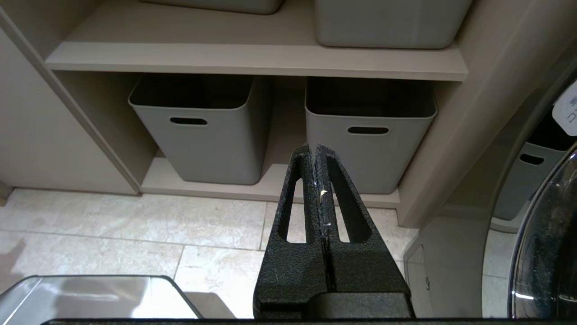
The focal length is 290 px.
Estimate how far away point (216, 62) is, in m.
0.494
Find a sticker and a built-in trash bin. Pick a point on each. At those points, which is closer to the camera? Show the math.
Sticker: at (564, 112), depth ≈ 26.5 cm
Built-in trash bin: at (391, 121), depth ≈ 54.7 cm
Compare the depths: 26.5 < 54.7
Closer: sticker
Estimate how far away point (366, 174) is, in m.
0.700
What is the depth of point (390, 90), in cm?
78.7
